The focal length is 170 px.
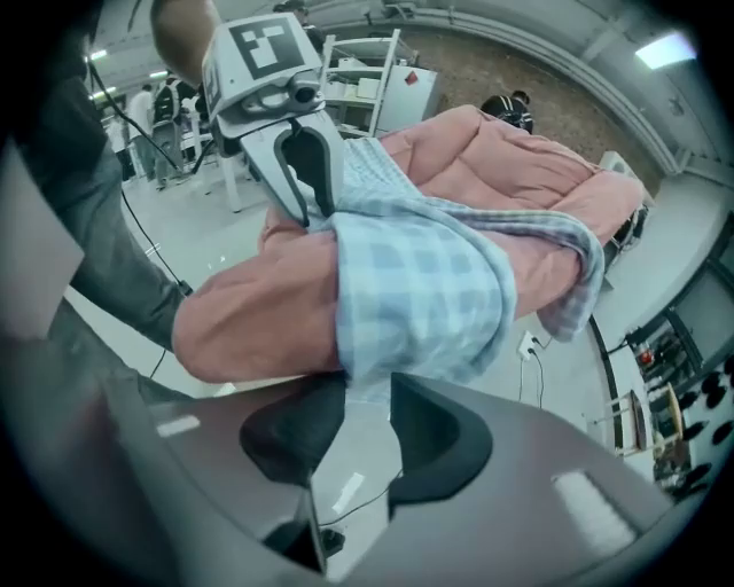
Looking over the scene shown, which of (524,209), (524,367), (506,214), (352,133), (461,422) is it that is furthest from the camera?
(352,133)

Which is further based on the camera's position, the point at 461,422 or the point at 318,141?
the point at 318,141

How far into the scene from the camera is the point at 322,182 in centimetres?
15.5

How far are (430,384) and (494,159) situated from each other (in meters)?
0.594

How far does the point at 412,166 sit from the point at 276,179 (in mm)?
512

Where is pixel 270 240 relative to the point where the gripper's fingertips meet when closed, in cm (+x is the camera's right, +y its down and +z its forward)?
(-22.2, -16.1, 24.4)

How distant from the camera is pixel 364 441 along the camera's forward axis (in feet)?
1.518

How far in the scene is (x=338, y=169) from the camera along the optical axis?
0.156 m

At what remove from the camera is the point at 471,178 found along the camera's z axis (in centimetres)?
42.6

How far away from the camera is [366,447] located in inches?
17.80

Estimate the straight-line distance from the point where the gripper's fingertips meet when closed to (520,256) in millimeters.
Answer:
185

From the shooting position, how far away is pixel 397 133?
0.450m

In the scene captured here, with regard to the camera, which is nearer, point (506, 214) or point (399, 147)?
point (506, 214)

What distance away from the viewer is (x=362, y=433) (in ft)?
1.569

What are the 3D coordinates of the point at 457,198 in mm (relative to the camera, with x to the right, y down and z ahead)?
(250, -260, 441)

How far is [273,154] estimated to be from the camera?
11.5 cm

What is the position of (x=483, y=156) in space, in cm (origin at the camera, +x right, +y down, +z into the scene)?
(33.5, -39.2, 38.6)

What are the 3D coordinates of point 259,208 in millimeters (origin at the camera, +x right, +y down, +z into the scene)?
(-904, -648, 1186)

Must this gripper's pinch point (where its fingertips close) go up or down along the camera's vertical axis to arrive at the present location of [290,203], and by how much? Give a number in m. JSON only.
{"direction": "up", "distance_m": 0.131}

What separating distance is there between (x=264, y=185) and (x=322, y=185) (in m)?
0.056

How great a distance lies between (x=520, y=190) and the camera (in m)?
0.324

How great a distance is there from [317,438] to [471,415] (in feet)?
0.258

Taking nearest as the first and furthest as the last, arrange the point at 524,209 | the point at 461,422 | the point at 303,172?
the point at 461,422 < the point at 303,172 < the point at 524,209

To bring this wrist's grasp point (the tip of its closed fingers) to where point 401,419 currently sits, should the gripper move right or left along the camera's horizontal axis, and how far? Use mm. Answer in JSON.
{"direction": "right", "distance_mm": 25}

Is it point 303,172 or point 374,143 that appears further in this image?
point 374,143

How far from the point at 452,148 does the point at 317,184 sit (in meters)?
0.553

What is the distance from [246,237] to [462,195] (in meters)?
1.196
